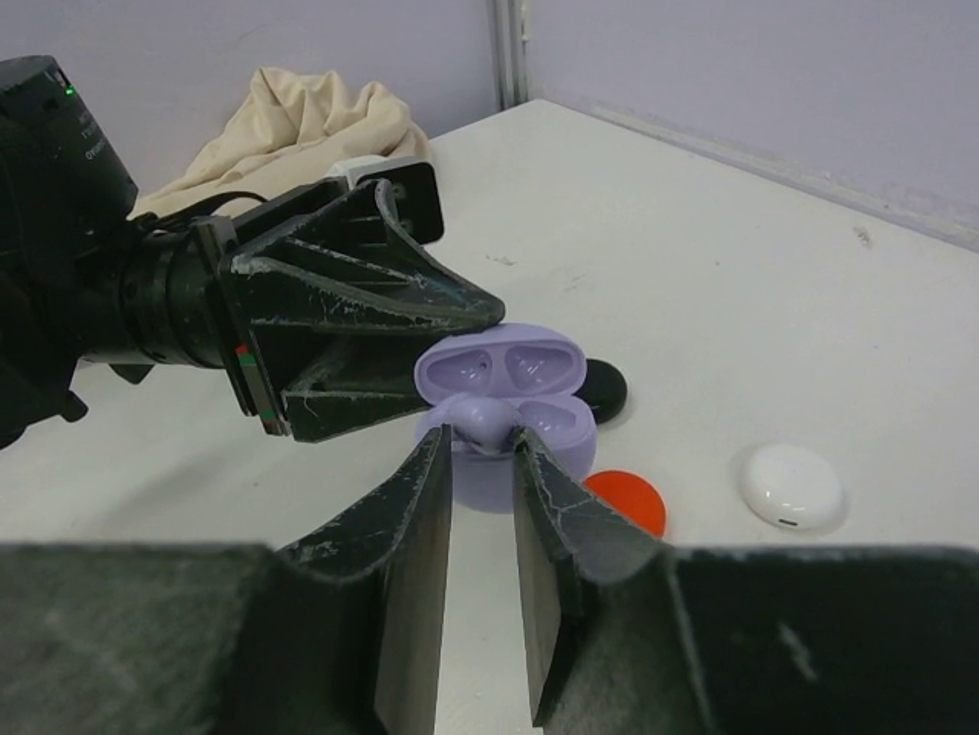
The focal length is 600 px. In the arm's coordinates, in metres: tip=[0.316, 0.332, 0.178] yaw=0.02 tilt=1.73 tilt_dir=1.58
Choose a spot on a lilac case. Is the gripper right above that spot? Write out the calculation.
Lilac case: pixel (508, 368)
Where the gripper would land: (483, 452)
Offset right in the image ≈ 0.007 m
Offset up in the image ≈ 0.023 m
Image right, in the arm's axes = (cos(yaw), sin(yaw)) = (cos(0.02), sin(0.02)) = (1.000, 0.020)
Image up, in the arm's axes = (-sin(yaw), cos(yaw)) = (-0.020, 1.000)
Move = offset right × image right + offset up × image up = 0.007 × (1.000, 0.020) + 0.023 × (-0.020, 1.000) = (0.007, 0.023) m
Target = tip + move = (0.316, 0.332) + (0.007, 0.023) = (0.323, 0.355) m
Distance to move = √(0.007² + 0.023²) = 0.024 m
Lined up (within 0.02 m)? 0.024 ≥ 0.02, so no
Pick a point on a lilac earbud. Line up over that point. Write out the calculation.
Lilac earbud: pixel (490, 424)
Where the gripper would land: (483, 452)
Offset right in the image ≈ 0.002 m
Offset up in the image ≈ 0.004 m
Image right, in the arm's axes = (cos(yaw), sin(yaw)) = (cos(0.02), sin(0.02)) = (1.000, 0.020)
Image up, in the arm's axes = (-sin(yaw), cos(yaw)) = (-0.020, 1.000)
Move = offset right × image right + offset up × image up = 0.002 × (1.000, 0.020) + 0.004 × (-0.020, 1.000) = (0.002, 0.004) m
Target = tip + move = (0.316, 0.332) + (0.002, 0.004) = (0.318, 0.336) m
Distance to move = √(0.002² + 0.004²) = 0.004 m
Lined up already (within 0.02 m)? 0.004 < 0.02, so yes
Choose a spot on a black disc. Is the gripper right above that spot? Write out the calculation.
Black disc: pixel (608, 391)
Where the gripper would land: (483, 452)
Offset right in the image ≈ 0.064 m
Offset up in the image ≈ 0.160 m
Image right, in the arm's axes = (cos(yaw), sin(yaw)) = (cos(0.02), sin(0.02)) = (1.000, 0.020)
Image up, in the arm's axes = (-sin(yaw), cos(yaw)) = (-0.020, 1.000)
Move = offset right × image right + offset up × image up = 0.064 × (1.000, 0.020) + 0.160 × (-0.020, 1.000) = (0.061, 0.161) m
Target = tip + move = (0.316, 0.332) + (0.061, 0.161) = (0.377, 0.493) m
Distance to move = √(0.061² + 0.161²) = 0.172 m
Lined up (within 0.02 m)? 0.172 ≥ 0.02, so no
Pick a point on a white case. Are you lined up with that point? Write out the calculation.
White case: pixel (791, 486)
Where the gripper would land: (483, 452)
Offset right in the image ≈ 0.146 m
Offset up in the image ≈ 0.084 m, ignoring height (the point only appears below the landing spot because of the viewpoint)
Image right, in the arm's axes = (cos(yaw), sin(yaw)) = (cos(0.02), sin(0.02)) = (1.000, 0.020)
Image up, in the arm's axes = (-sin(yaw), cos(yaw)) = (-0.020, 1.000)
Move = offset right × image right + offset up × image up = 0.146 × (1.000, 0.020) + 0.084 × (-0.020, 1.000) = (0.144, 0.087) m
Target = tip + move = (0.316, 0.332) + (0.144, 0.087) = (0.460, 0.419) m
Distance to move = √(0.144² + 0.087²) = 0.168 m
Lined up (within 0.02 m)? 0.168 ≥ 0.02, so no
